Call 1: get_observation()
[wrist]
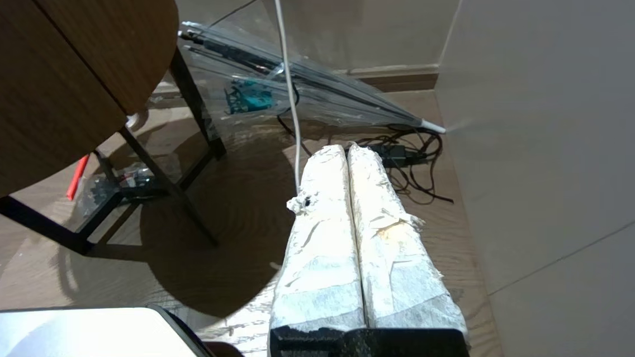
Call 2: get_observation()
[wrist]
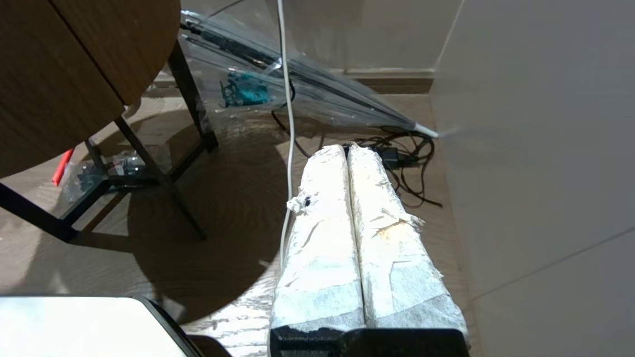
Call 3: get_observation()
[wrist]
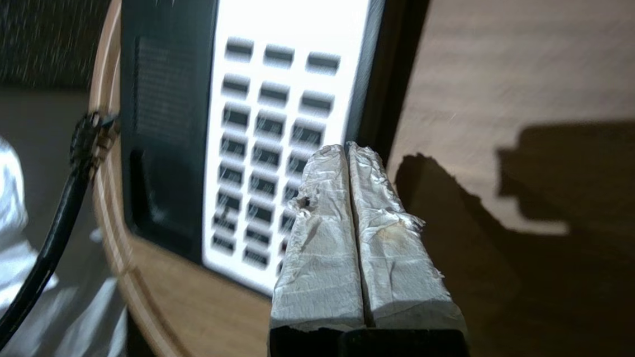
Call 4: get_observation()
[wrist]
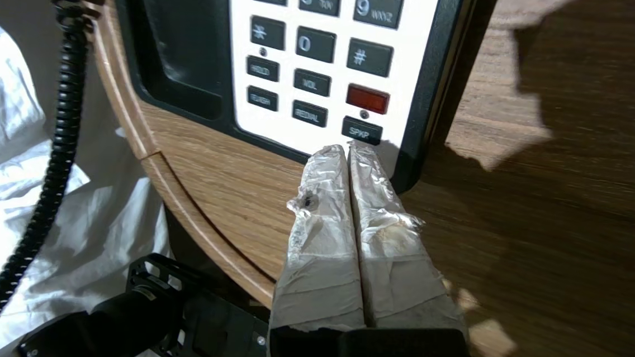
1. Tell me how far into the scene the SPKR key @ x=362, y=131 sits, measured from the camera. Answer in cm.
12.3 centimeters
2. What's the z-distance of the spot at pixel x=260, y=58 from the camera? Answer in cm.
12.7 centimeters
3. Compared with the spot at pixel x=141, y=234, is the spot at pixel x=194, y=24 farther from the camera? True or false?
false
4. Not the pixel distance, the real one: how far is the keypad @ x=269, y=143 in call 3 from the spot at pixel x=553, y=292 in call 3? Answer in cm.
13.8 centimeters
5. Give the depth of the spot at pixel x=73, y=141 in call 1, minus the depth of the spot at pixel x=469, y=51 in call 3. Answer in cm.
18.4 centimeters
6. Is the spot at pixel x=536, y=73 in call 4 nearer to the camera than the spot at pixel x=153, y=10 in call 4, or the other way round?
the spot at pixel x=536, y=73 in call 4
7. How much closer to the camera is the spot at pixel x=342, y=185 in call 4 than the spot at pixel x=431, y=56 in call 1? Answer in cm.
67.6 centimeters
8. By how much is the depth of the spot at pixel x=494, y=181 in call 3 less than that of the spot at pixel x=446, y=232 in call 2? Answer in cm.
56.1 centimeters
